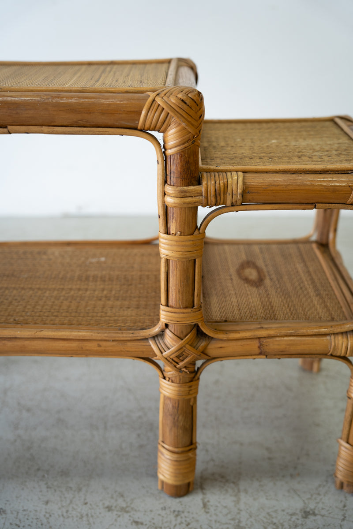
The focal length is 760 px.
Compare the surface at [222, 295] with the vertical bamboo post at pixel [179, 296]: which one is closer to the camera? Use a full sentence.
In the comparison between the surface at [222, 295] and the vertical bamboo post at pixel [179, 296], the closer to the camera is the vertical bamboo post at pixel [179, 296].

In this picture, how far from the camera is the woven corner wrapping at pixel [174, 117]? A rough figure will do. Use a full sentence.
The depth of the woven corner wrapping at pixel [174, 117] is 87 cm.

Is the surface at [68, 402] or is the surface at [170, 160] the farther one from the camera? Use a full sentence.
Looking at the surface at [68, 402] and the surface at [170, 160], the one further back is the surface at [68, 402].

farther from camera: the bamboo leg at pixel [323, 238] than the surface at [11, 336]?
yes

